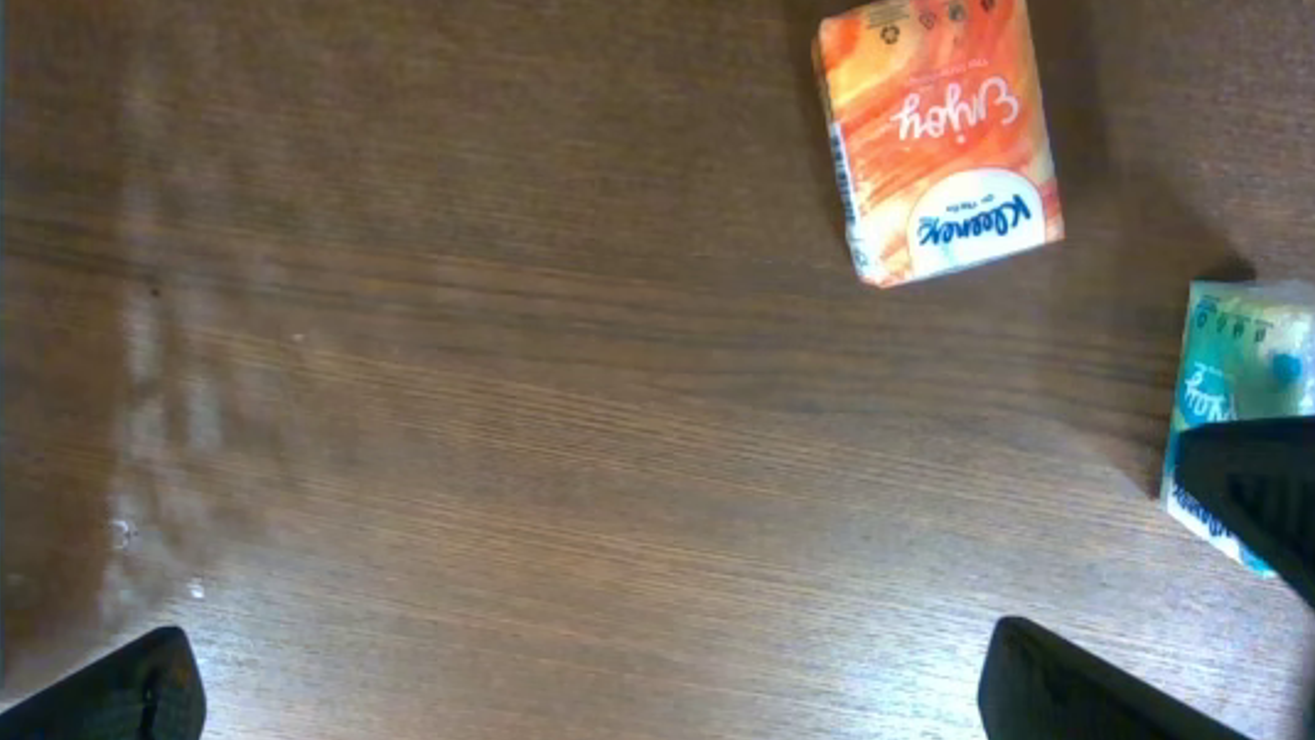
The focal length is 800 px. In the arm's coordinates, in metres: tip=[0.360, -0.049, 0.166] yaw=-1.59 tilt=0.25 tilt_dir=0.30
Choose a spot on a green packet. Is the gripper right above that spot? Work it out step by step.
Green packet: at (1279, 357)
Where the gripper would land: (636, 372)
Error right in the image ≈ 0.173 m
Error up in the image ≈ 0.017 m
Image right, in the arm's axes = (cos(yaw), sin(yaw)) = (cos(-1.59), sin(-1.59)) = (-0.019, -1.000)
Image up, in the arm's axes = (-sin(yaw), cos(yaw)) = (1.000, -0.019)
Move = error right × image right + error up × image up = 0.173 × (-0.019, -1.000) + 0.017 × (1.000, -0.019) = (0.014, -0.173) m
Goal = tip + move = (0.360, -0.049) + (0.014, -0.173) = (0.374, -0.222) m
Length of the move = √(0.014² + (-0.173)²) = 0.174 m
Lined up (within 0.02 m)? 0.174 ≥ 0.02, so no
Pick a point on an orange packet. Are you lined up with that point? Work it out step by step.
Orange packet: at (925, 62)
Where the gripper would land: (636, 372)
Error right in the image ≈ 0.075 m
Error up in the image ≈ 0.092 m
Image right, in the arm's axes = (cos(yaw), sin(yaw)) = (cos(-1.59), sin(-1.59)) = (-0.019, -1.000)
Image up, in the arm's axes = (-sin(yaw), cos(yaw)) = (1.000, -0.019)
Move = error right × image right + error up × image up = 0.075 × (-0.019, -1.000) + 0.092 × (1.000, -0.019) = (0.091, -0.077) m
Goal = tip + move = (0.360, -0.049) + (0.091, -0.077) = (0.451, -0.126) m
Length of the move = √(0.091² + (-0.077)²) = 0.119 m
Lined up (within 0.02 m)? 0.119 ≥ 0.02, so no
